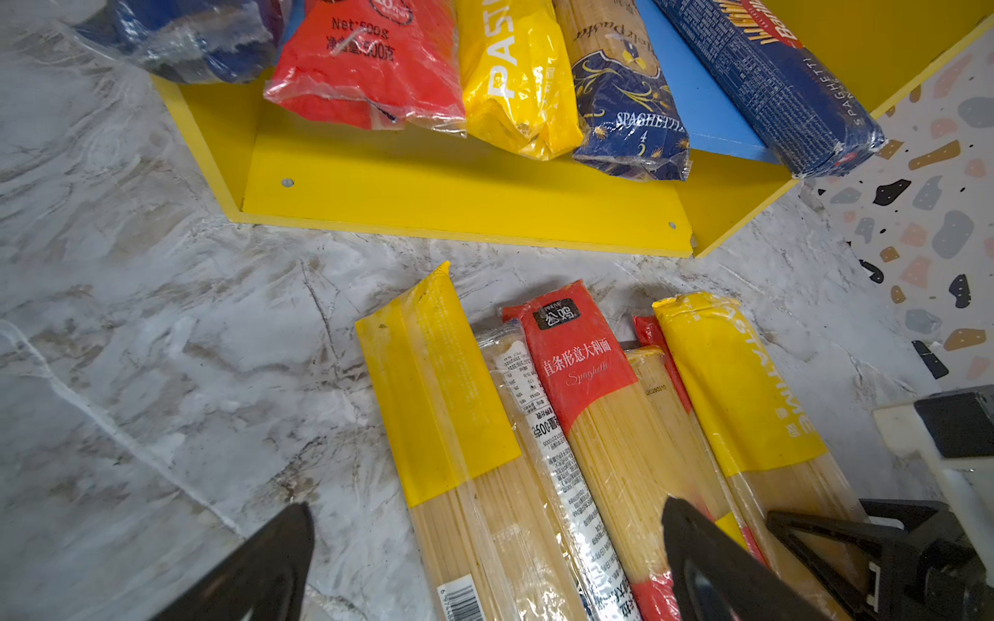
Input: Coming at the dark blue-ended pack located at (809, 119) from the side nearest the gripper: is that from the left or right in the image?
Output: left
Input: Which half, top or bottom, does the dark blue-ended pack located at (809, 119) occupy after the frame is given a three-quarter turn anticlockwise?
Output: bottom
